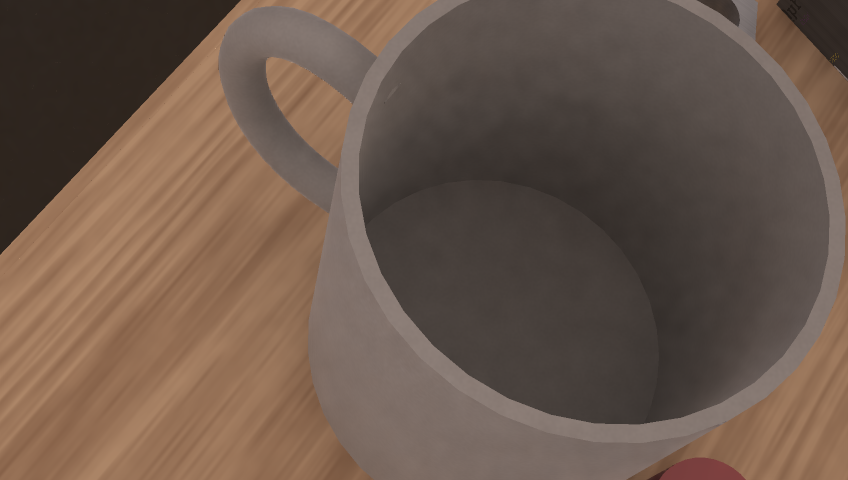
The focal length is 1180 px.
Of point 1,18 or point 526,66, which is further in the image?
point 1,18

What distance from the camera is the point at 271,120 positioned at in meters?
0.26

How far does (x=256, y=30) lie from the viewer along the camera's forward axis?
8.91 inches

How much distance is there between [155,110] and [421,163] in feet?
0.24

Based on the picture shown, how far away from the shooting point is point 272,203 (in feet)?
0.97

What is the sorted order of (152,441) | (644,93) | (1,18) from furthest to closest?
1. (1,18)
2. (152,441)
3. (644,93)

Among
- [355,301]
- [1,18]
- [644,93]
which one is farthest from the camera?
[1,18]

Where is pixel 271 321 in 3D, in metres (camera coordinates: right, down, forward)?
(-0.037, 0.020, 0.284)

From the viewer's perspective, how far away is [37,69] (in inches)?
46.62

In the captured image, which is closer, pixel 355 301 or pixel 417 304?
pixel 355 301

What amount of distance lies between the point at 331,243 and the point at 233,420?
7.7 cm

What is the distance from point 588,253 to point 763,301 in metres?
0.07

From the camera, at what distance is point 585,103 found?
26.0cm

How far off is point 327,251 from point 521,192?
0.297 ft

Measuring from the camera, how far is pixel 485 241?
296mm

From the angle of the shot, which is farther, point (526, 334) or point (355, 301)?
point (526, 334)

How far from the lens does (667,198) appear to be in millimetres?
270

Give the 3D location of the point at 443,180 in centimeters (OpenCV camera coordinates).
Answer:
(0.5, -1.5, 29.8)

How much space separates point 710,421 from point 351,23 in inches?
6.62

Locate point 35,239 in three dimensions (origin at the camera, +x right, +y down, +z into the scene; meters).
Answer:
(-0.093, 0.000, 0.283)

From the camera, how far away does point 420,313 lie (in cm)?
28.7

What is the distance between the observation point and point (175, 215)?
0.29 m

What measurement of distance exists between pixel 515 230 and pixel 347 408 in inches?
2.88
